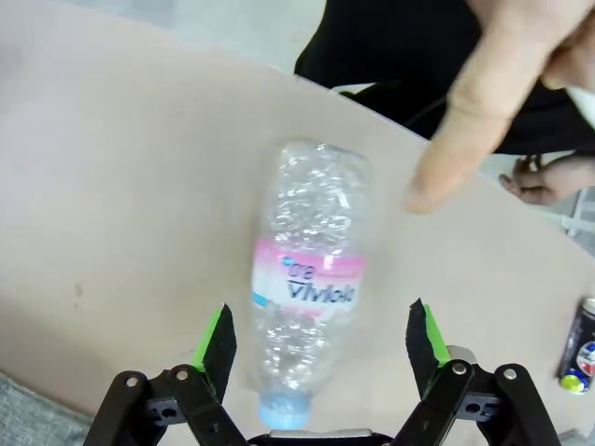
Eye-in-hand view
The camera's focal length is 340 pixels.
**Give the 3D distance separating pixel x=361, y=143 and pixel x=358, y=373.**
16.4 cm

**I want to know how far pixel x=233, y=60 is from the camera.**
18.5 cm

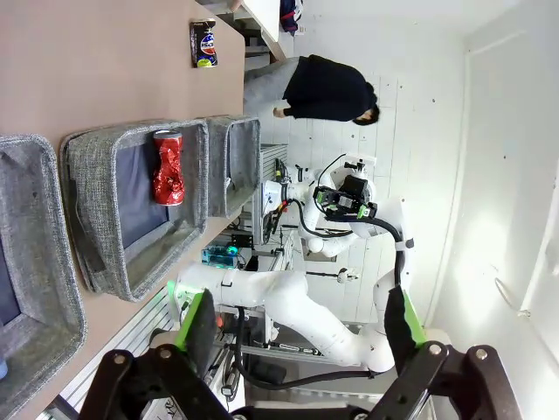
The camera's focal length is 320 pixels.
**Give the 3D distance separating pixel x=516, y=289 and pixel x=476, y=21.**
250.6 cm

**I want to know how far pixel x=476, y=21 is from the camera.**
229.4 cm

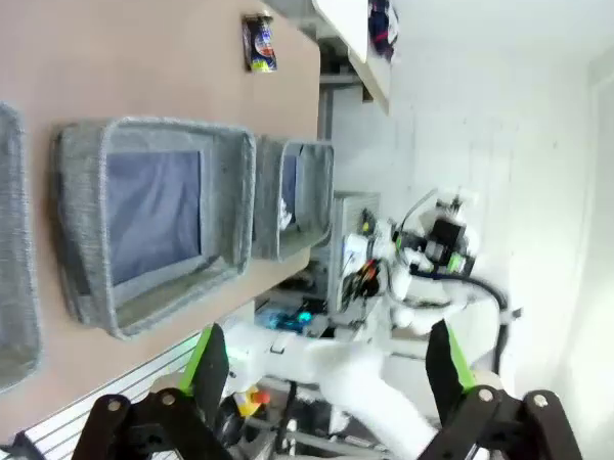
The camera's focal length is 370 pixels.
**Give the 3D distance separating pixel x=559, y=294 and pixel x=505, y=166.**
130.1 cm

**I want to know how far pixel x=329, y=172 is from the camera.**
87.5 cm

